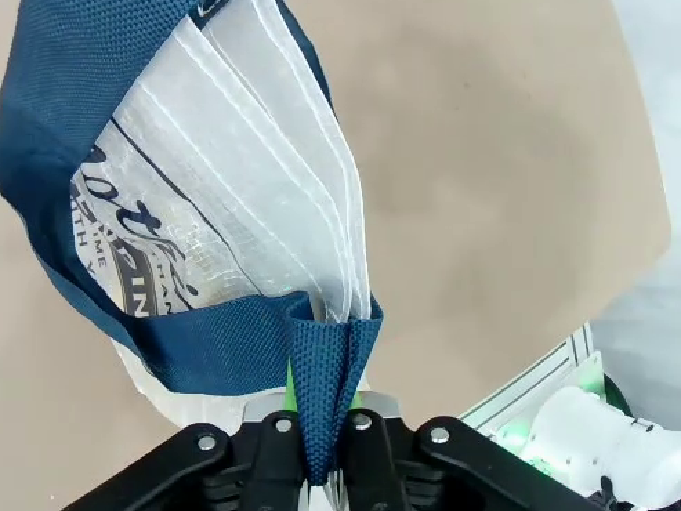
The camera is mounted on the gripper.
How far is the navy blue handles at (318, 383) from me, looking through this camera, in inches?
Approx. 4.2 in.
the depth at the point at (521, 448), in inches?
Approx. 27.4 in.
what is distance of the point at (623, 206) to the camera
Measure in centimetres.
Approx. 53.7 cm.
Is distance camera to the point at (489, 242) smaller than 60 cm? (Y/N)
Y.
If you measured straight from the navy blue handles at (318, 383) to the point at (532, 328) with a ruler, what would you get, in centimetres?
Approx. 43.8 cm.
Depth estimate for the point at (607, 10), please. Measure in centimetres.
Approx. 51.4 cm.
